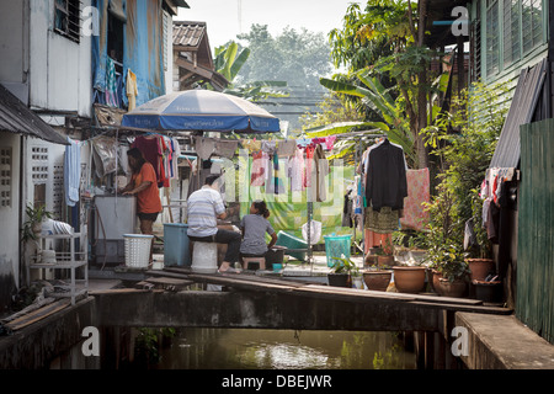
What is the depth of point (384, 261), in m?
12.31
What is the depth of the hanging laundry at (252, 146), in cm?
1268.8
